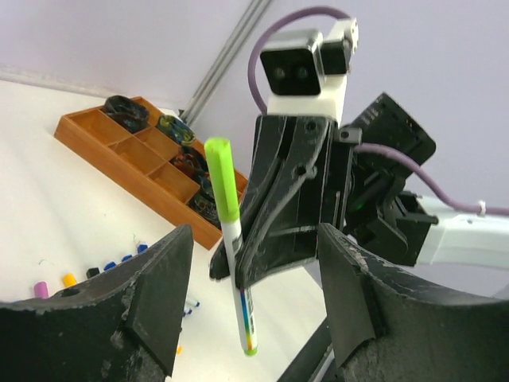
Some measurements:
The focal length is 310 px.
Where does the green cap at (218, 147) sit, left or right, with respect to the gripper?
Pretty sure it's left.

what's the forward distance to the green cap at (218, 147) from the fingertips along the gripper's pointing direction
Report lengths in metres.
0.019 metres ahead.

